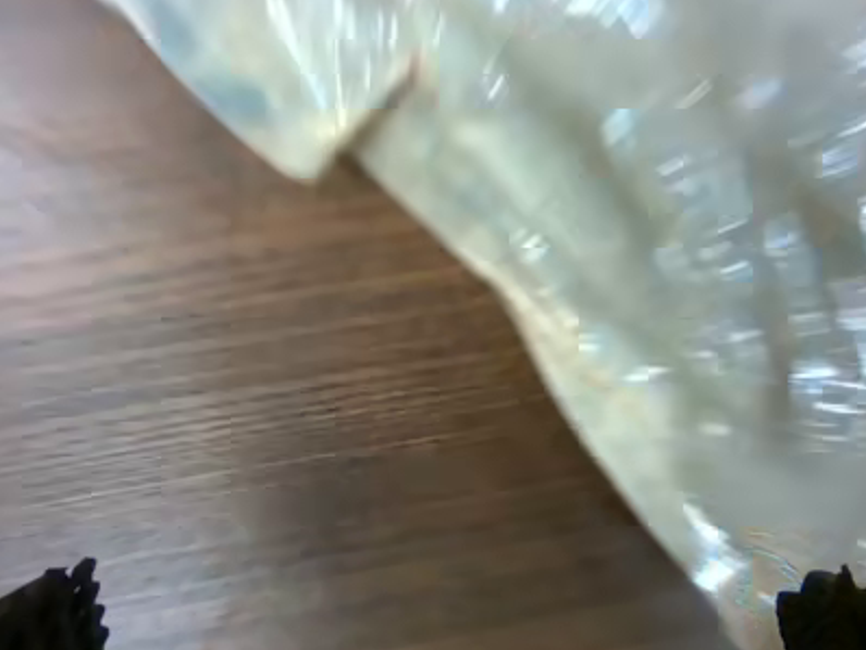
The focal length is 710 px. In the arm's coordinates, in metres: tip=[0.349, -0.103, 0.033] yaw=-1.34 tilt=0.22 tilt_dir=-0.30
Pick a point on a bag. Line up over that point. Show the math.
Bag: at (723, 255)
Spot straight below the gripper: (409, 466)
Error right in the image ≈ 0.061 m
Error up in the image ≈ 0.042 m
Image right, in the arm's axes = (cos(yaw), sin(yaw)) = (cos(-1.34), sin(-1.34)) = (0.229, -0.973)
Image up, in the arm's axes = (-sin(yaw), cos(yaw)) = (0.973, 0.229)
Move = error right × image right + error up × image up = 0.061 × (0.229, -0.973) + 0.042 × (0.973, 0.229) = (0.055, -0.050) m
New position = tip + move = (0.349, -0.103) + (0.055, -0.050) = (0.404, -0.153) m
Length of the move = √(0.055² + (-0.050)²) = 0.074 m
Lined up already (within 0.02 m)? 0.074 ≥ 0.02, so no
